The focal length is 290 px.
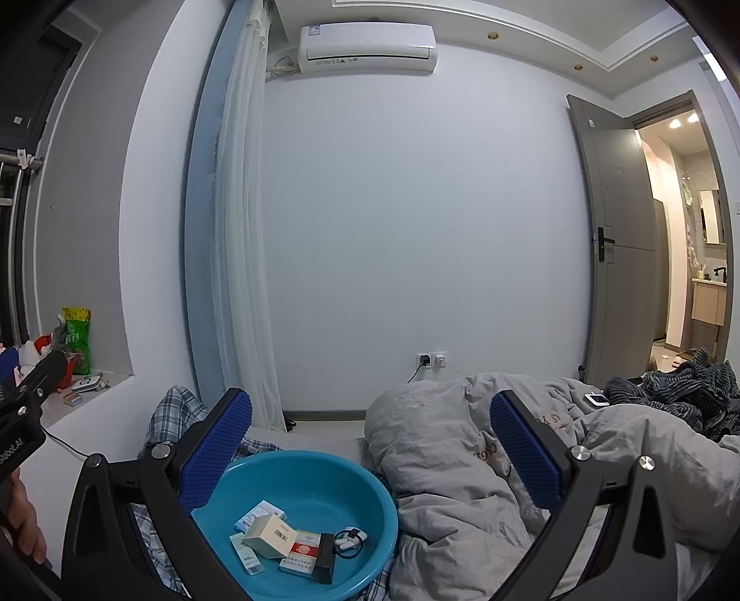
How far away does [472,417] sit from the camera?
1.818ft

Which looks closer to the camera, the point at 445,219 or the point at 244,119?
the point at 244,119

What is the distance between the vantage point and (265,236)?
143.1 centimetres

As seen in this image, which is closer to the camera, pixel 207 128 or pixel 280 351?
pixel 207 128

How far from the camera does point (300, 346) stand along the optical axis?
152.5 centimetres

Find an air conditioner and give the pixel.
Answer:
(367, 47)

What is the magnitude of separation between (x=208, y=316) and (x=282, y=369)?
0.75 metres

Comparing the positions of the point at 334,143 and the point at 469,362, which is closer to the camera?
the point at 334,143

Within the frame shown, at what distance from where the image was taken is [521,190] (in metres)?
1.41

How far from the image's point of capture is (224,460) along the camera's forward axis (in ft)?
0.30

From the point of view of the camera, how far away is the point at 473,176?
140.1 cm

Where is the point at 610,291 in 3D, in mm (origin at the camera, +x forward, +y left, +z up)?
(1378, -1612, 114)

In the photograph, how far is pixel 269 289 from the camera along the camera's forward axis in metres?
1.47

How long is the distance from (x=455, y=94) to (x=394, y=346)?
158.5 centimetres

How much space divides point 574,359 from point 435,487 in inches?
70.69

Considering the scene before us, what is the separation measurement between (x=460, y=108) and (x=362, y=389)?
177.6cm

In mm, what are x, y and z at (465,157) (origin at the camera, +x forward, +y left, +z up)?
(1383, -551, 858)

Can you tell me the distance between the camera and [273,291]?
4.842 ft
